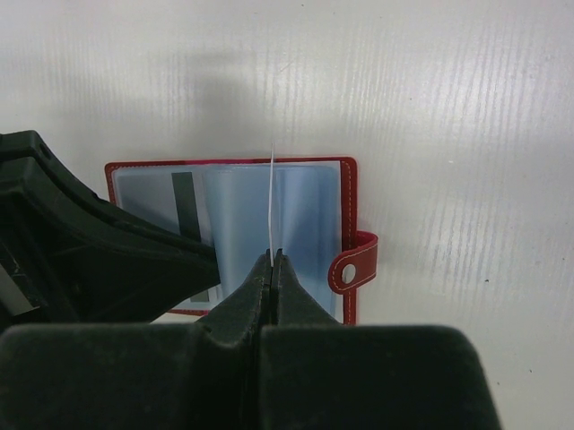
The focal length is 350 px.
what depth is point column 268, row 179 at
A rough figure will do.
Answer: 19 centimeters.
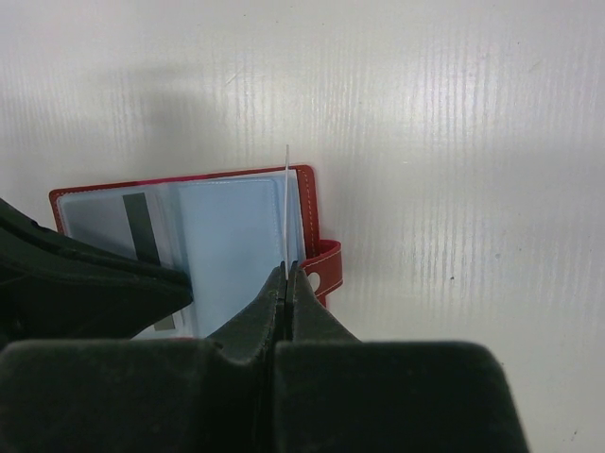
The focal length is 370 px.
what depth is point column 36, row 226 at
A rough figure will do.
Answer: 17 centimeters.
